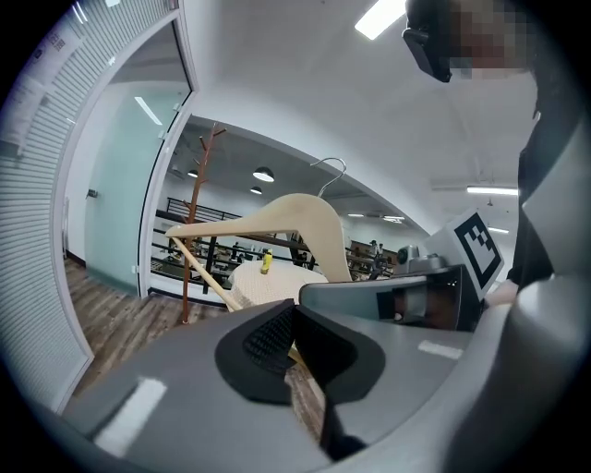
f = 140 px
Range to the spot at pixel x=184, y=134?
139.3 in
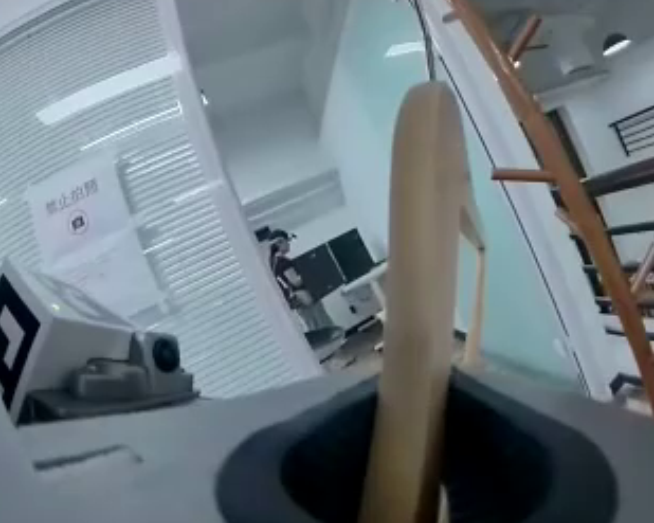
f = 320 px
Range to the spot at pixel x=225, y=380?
39.2 in
